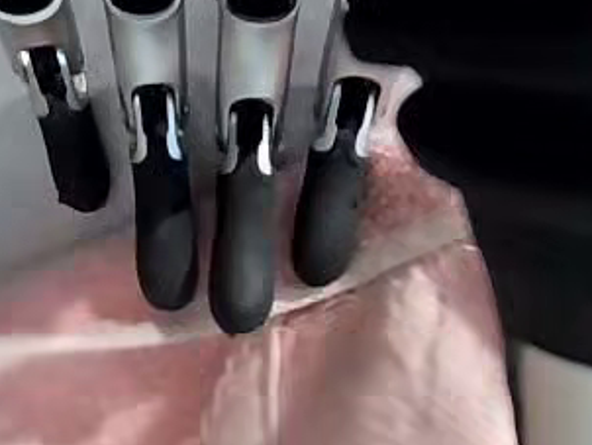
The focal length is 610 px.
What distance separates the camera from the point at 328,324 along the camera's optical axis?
14.8 cm

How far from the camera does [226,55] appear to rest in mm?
131

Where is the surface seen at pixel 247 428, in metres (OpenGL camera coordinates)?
(-0.012, -0.051, -0.153)

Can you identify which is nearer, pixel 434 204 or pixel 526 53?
pixel 526 53

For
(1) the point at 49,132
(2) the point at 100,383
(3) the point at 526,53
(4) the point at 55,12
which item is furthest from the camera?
(2) the point at 100,383

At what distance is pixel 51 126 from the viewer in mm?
128

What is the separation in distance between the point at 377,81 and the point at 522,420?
0.223 ft

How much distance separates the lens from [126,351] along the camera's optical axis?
0.494 feet

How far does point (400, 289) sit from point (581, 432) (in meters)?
0.064

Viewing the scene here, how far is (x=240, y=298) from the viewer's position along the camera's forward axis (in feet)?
0.440

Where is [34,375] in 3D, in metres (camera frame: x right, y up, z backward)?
(-0.067, -0.040, -0.152)

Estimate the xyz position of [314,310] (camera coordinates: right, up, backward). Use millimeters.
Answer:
(4, -21, -149)

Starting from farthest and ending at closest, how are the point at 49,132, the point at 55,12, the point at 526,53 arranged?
the point at 49,132
the point at 55,12
the point at 526,53

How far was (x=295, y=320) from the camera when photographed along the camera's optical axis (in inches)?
5.88

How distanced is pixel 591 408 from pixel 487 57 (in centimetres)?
4.5

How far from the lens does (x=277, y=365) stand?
15.0 centimetres

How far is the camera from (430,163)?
0.076 m

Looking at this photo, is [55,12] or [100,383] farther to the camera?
[100,383]

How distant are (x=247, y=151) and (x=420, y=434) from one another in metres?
0.075

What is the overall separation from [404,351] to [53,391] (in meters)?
0.088

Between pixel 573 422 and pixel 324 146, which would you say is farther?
pixel 324 146

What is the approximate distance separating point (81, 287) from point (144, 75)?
0.199 feet

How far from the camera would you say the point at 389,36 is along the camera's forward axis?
0.070 m
